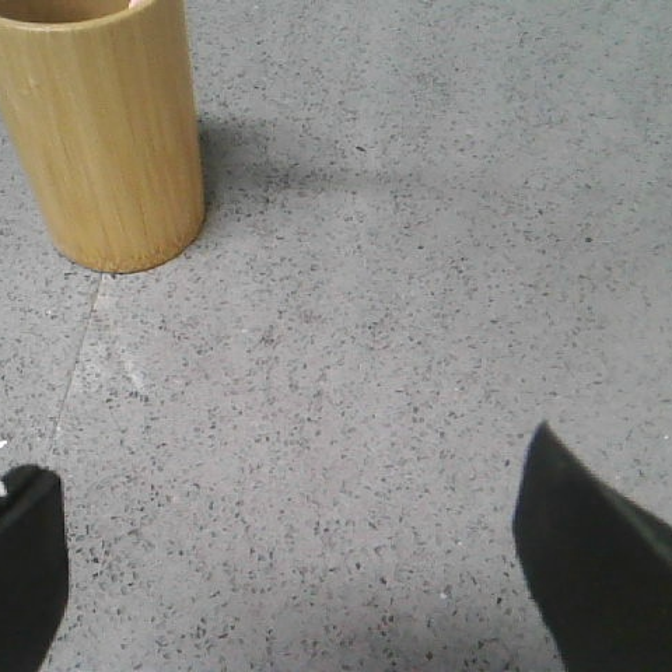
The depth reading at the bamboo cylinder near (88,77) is 0.244 m.
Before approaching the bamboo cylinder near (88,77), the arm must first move 0.069 m to the left and 0.065 m up.
